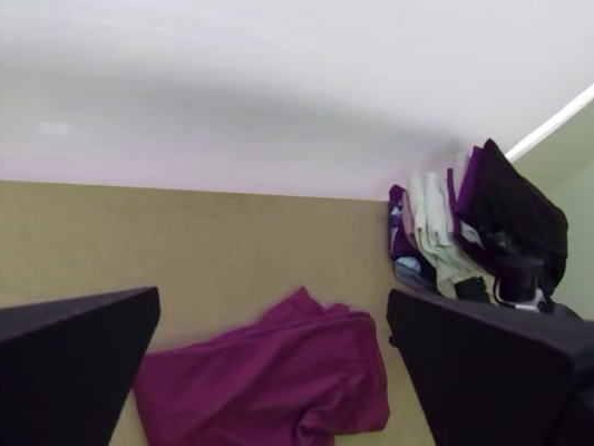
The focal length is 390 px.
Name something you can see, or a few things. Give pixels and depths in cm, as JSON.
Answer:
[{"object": "t-shirt", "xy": [254, 396], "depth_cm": 39.7}]

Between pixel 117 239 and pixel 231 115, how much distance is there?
219 millimetres

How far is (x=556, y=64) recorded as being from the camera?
638mm

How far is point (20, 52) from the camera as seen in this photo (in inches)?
11.31

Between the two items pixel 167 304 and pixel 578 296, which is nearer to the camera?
pixel 167 304

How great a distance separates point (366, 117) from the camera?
1.974ft

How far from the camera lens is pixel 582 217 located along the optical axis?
1587 mm

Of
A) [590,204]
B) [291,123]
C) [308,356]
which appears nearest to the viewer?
[308,356]

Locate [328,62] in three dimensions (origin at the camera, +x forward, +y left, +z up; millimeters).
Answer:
(466, -42, 206)

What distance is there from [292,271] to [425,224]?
9.98 inches

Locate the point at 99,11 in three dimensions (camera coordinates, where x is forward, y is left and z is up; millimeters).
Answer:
(292, 187, 201)

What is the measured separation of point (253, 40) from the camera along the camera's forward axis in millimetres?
397

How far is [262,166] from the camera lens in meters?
0.618

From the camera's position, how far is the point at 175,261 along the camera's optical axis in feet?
1.500

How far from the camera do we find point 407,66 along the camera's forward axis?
20.46 inches

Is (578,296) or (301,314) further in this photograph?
(578,296)

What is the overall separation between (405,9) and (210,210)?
1.228 feet

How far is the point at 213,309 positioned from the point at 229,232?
11.5 centimetres
